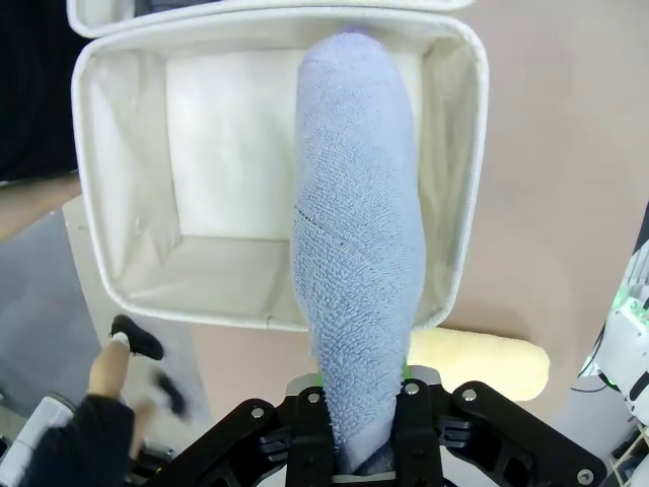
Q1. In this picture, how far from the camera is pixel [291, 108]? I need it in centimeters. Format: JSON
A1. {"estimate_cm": 33.7}

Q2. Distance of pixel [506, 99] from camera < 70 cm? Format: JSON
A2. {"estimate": true}

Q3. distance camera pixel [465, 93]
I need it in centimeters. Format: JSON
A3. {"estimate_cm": 21.3}

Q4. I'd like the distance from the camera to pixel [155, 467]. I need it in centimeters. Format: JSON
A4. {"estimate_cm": 206.3}

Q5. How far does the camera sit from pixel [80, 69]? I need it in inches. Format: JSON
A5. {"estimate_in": 7.9}

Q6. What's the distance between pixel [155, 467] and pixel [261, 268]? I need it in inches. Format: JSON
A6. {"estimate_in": 100.0}

